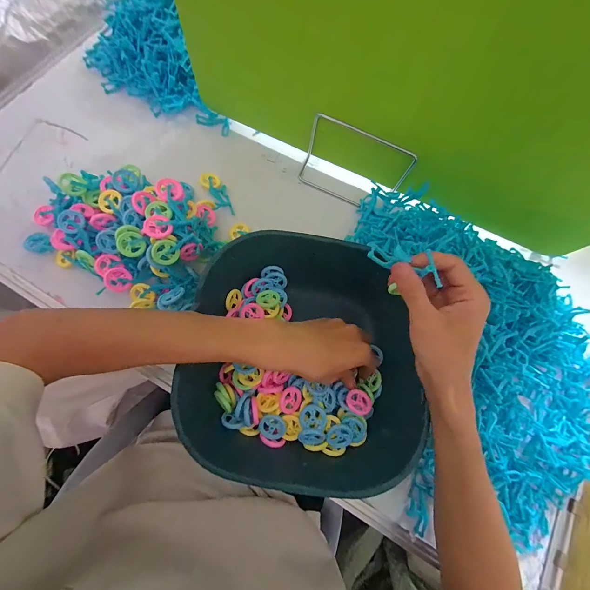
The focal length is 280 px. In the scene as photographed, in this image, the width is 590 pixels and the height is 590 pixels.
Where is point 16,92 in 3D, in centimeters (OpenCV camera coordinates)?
(-43.7, -31.7, 44.0)

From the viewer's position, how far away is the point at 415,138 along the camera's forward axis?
1.476 ft

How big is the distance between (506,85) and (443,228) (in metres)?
0.205

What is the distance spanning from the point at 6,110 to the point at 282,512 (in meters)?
0.710

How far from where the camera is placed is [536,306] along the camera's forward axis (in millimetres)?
358

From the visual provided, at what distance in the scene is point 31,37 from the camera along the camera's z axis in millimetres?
480

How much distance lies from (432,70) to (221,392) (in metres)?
0.525

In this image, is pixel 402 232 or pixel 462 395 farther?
pixel 402 232

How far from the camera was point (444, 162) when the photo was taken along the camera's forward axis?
44.8 centimetres

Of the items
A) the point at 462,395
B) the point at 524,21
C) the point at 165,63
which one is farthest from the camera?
the point at 165,63

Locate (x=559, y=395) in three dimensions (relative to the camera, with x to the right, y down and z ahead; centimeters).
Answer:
(36.1, 13.7, 38.2)

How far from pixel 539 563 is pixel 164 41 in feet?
2.812

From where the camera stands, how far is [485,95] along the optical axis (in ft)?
1.295

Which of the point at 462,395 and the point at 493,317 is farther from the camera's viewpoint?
the point at 493,317

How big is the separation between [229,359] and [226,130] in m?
0.388

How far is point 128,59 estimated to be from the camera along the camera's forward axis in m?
0.432

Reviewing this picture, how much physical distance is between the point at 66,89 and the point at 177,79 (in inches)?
7.29

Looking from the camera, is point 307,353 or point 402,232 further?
point 402,232

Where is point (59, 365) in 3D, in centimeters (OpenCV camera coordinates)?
(-19.8, 6.0, 23.6)

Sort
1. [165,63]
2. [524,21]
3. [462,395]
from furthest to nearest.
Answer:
[165,63], [524,21], [462,395]

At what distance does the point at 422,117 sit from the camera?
435 millimetres

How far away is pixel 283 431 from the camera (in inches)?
12.23

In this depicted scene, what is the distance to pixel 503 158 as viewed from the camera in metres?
0.405
